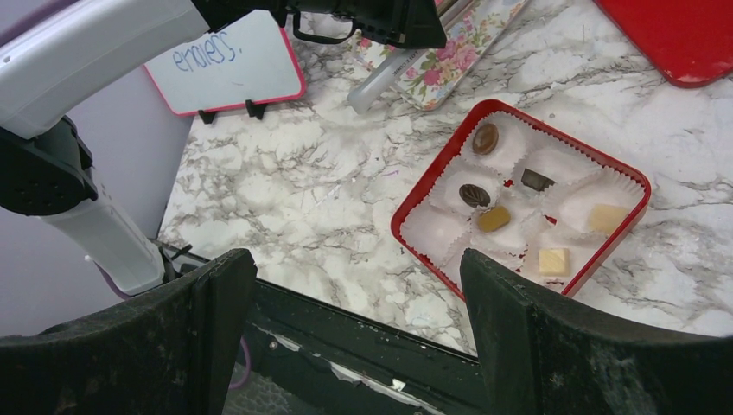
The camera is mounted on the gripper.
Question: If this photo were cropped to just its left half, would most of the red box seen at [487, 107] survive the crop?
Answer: No.

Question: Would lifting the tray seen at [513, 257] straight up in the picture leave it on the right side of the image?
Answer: Yes.

